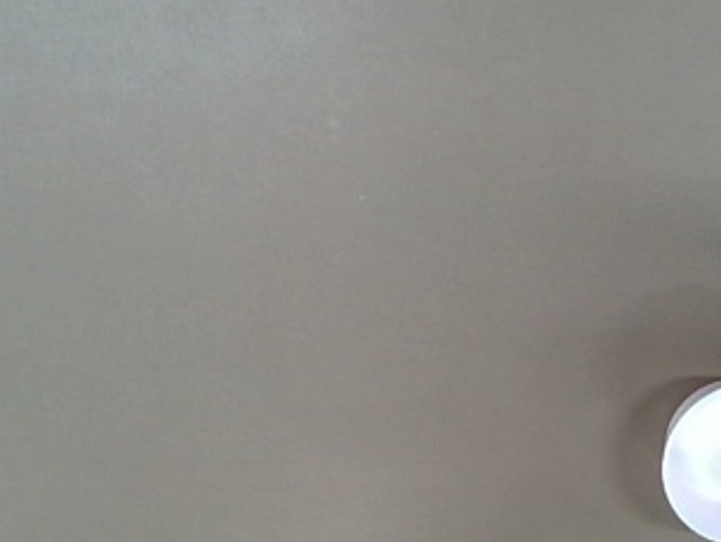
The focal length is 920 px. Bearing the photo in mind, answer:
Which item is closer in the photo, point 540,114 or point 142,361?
point 540,114

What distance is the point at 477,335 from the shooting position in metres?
0.643

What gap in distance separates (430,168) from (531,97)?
0.083 m

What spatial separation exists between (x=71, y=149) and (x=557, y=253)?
0.343m

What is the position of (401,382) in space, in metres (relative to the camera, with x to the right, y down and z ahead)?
(0.031, 0.080, 0.656)

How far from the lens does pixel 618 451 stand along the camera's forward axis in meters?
0.647

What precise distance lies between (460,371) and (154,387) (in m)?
0.222

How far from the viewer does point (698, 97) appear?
1.951ft

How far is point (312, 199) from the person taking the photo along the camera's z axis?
63.8 cm

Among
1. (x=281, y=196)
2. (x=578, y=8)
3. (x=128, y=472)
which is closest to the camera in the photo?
(x=578, y=8)

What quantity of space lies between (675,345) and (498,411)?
13.4 cm

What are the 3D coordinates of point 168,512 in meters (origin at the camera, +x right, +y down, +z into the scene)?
(-0.142, 0.180, 0.696)

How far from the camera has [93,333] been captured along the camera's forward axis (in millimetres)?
676

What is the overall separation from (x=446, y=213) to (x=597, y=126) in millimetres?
118

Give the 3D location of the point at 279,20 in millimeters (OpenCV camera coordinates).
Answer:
(-53, -168, 618)

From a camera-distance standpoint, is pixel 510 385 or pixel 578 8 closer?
pixel 578 8

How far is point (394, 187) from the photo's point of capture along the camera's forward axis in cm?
63.0

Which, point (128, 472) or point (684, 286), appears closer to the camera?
point (684, 286)

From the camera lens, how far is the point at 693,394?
630mm

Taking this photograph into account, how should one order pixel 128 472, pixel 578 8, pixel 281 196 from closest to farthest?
pixel 578 8, pixel 281 196, pixel 128 472

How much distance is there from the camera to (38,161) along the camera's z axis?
0.656m

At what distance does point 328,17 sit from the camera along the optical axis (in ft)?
2.015

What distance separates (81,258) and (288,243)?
14.8 cm
